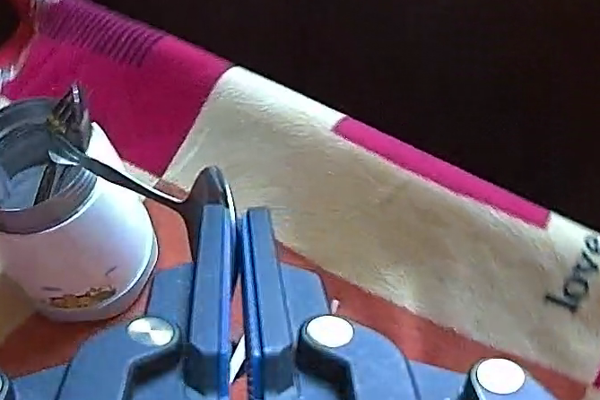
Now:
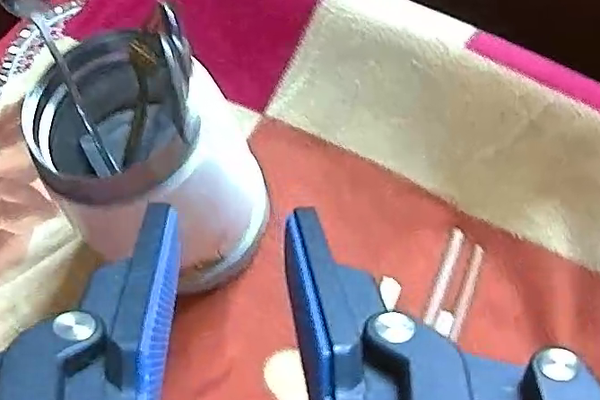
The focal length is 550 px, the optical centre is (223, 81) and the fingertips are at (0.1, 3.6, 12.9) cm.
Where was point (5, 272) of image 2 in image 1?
out of view
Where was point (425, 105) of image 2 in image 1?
[295, 178]
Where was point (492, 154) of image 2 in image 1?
[351, 222]
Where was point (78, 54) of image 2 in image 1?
[7, 114]
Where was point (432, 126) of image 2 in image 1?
[300, 195]
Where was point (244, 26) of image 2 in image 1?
[149, 102]
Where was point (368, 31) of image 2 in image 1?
[252, 114]
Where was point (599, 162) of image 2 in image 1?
[447, 233]
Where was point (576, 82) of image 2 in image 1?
[428, 163]
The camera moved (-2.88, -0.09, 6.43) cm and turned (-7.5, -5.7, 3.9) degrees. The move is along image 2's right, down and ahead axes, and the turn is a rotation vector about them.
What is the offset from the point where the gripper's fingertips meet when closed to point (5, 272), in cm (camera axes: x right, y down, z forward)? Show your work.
In image 1: out of view, so can't triangulate
Depth: about 32.7 cm
Right of the camera: about -14.4 cm
Down from the camera: about 12.6 cm
From the fingertips = (right, down, depth) - fingertips = (-14.4, 12.6, 32.7) - (0.1, 3.6, 12.9) = (-14.5, 9.0, 19.8) cm
Between the fingers? no
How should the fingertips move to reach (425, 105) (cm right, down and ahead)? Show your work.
In image 1: (295, 178)
Lens distortion: too large to triangulate
Depth: about 30.4 cm
Right of the camera: about 11.7 cm
Down from the camera: about 1.4 cm
From the fingertips = (right, down, depth) - fingertips = (11.7, 1.4, 30.4) - (0.1, 3.6, 12.9) = (11.6, -2.2, 17.5) cm
Between the fingers? no
